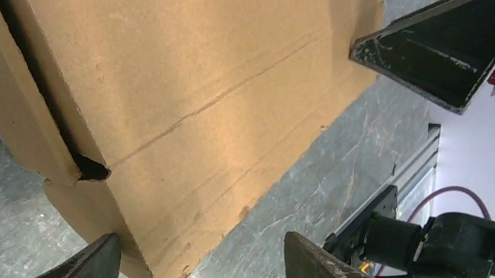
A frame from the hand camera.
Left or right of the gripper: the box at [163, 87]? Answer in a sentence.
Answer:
In this image, the box sits on the gripper's left.
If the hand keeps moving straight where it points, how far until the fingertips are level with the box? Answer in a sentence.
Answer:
Along the tool axis, the box sits beyond the tool tip by 4.0 cm.
